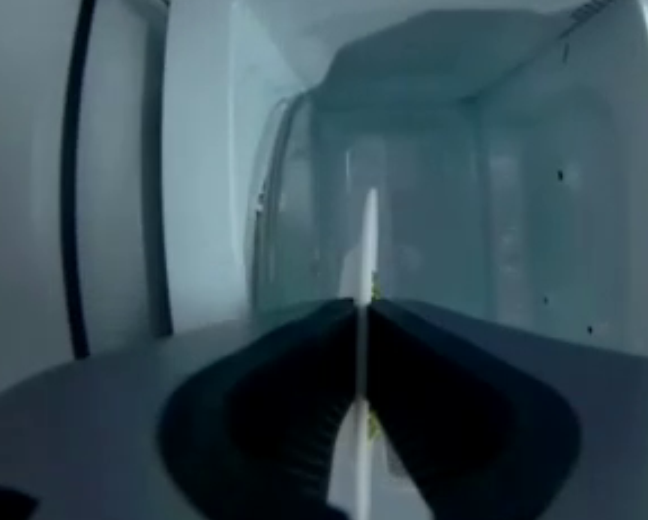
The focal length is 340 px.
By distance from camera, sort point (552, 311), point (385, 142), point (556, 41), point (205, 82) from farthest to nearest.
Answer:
point (385, 142) > point (552, 311) > point (556, 41) > point (205, 82)

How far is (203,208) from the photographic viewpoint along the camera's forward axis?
10.5 cm

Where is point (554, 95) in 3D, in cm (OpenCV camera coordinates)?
(14.3, -9.2, 16.3)

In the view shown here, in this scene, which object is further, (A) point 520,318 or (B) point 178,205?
(A) point 520,318

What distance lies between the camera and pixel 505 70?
0.621 ft

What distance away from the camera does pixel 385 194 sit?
33.6 centimetres

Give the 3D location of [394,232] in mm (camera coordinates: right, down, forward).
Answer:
(72, -26, 348)

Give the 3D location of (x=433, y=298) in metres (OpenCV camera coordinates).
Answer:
(0.114, 0.044, 0.363)

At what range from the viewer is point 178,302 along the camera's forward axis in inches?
4.38

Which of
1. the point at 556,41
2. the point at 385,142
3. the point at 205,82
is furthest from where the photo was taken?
the point at 385,142

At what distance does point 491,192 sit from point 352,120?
159 millimetres

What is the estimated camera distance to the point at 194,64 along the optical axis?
93mm

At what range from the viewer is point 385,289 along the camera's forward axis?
366 mm

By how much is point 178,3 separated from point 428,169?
286mm

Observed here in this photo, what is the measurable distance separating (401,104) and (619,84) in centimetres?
20.7

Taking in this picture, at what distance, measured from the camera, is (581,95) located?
13.6 centimetres

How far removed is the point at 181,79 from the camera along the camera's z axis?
0.310ft

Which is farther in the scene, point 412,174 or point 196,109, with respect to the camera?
point 412,174

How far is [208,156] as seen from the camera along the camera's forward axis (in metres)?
0.10

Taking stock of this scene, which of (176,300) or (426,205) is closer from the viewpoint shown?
(176,300)

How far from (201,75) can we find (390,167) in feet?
0.85

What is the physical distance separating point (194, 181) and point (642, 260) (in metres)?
0.19

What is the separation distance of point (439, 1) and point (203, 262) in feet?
0.42
